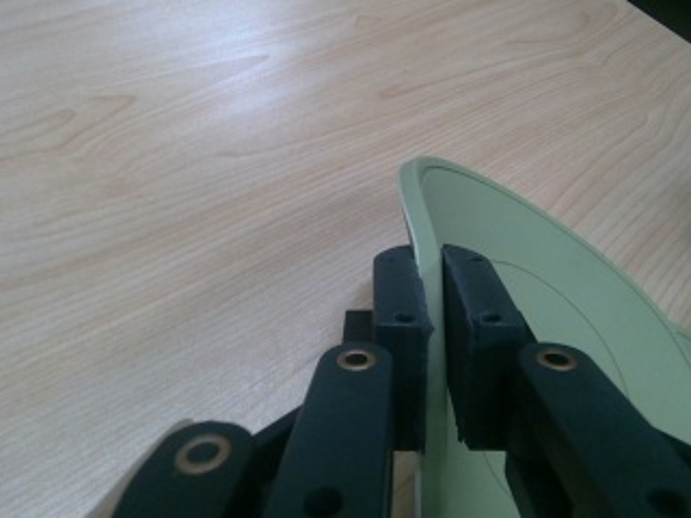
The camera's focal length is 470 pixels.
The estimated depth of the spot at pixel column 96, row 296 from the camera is 16.6 cm.
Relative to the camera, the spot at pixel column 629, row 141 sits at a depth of 26.4 cm.
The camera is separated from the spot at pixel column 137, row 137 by 20.6 cm.
